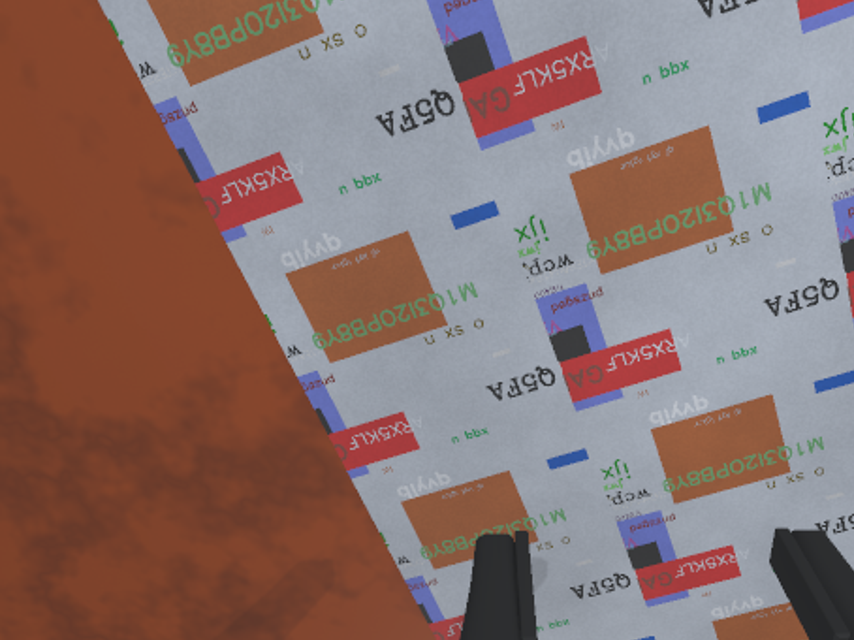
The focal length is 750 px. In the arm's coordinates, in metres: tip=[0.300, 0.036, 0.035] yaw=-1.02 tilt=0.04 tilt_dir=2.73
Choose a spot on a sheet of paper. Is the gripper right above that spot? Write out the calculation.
Sheet of paper: at (676, 292)
Going straight down, the gripper lands at: (604, 369)
Offset right in the image ≈ 0.017 m
Offset up in the image ≈ 0.021 m
Image right, in the arm's axes = (cos(yaw), sin(yaw)) = (cos(-1.02), sin(-1.02)) = (0.523, -0.852)
Image up, in the arm's axes = (-sin(yaw), cos(yaw)) = (0.852, 0.523)
Move = offset right × image right + offset up × image up = 0.017 × (0.523, -0.852) + 0.021 × (0.852, 0.523) = (0.027, -0.004) m
Target = tip + move = (0.300, 0.036) + (0.027, -0.004) = (0.327, 0.032) m
Length of the move = √(0.027² + (-0.004)²) = 0.027 m
Lined up (within 0.02 m)? 0.027 ≥ 0.02, so no
